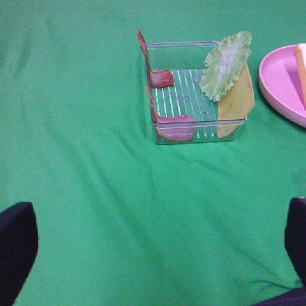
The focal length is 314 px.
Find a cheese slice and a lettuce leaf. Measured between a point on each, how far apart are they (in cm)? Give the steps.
Cheese slice: pixel (238, 108), depth ≈ 45.0 cm
Lettuce leaf: pixel (230, 64), depth ≈ 49.1 cm
Offset across the image ≈ 7.2 cm
Depth offset = 49.1 - 45.0 = 4.1 cm
Straight-line distance = sqrt(offset across the image^2 + depth offset^2) = sqrt(7.2^2 + 4.1^2) = 8.3 cm
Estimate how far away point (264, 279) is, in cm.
34.5
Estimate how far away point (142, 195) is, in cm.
40.4
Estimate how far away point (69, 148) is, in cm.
44.9
